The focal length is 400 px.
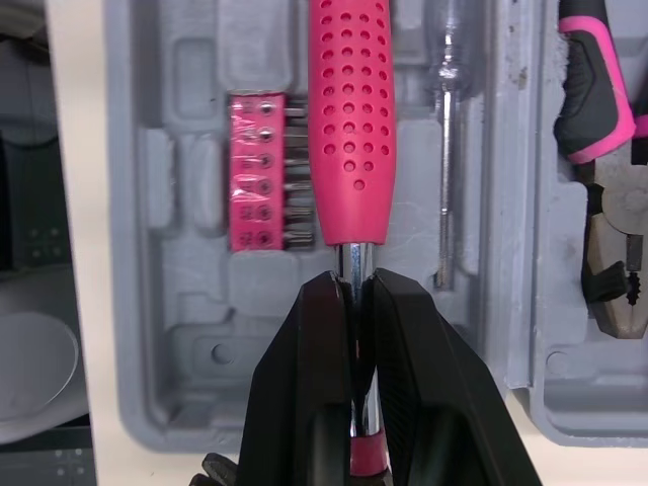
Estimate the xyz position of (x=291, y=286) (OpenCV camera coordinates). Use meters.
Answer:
(-0.011, 0.011, 0.123)

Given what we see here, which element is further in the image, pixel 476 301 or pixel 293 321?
pixel 476 301

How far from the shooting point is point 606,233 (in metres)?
0.125

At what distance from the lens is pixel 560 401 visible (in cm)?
13.2

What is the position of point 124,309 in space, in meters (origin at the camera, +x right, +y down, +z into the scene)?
(-0.062, 0.018, 0.118)

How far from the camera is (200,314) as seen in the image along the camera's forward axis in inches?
5.10

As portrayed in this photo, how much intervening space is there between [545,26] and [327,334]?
0.375 ft

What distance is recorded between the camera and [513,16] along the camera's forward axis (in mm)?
114

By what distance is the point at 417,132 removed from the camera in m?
0.120

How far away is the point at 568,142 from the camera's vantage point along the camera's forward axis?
123 mm

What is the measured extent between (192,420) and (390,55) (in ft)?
0.406

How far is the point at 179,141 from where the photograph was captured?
125 mm

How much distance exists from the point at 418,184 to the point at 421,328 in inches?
2.49

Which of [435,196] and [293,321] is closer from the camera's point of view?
[293,321]

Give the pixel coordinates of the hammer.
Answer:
(348,131)

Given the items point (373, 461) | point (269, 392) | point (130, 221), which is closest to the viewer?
point (269, 392)

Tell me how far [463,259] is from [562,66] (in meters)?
0.066

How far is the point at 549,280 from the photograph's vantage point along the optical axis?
126 mm
